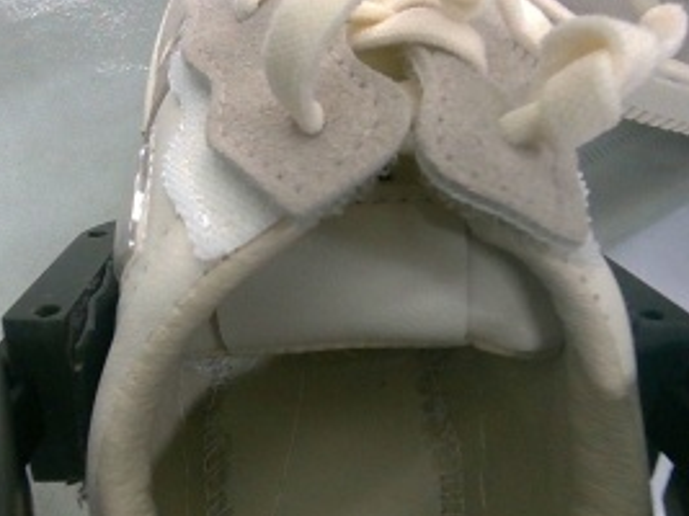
The image puts the point at (589, 341) at a depth of 7 centimeters.
The image puts the point at (625, 488) at a depth of 7 centimeters.
The image puts the point at (145, 282) at a depth of 6 centimeters.
The image puts the point at (427, 153) at a depth of 6 centimeters.
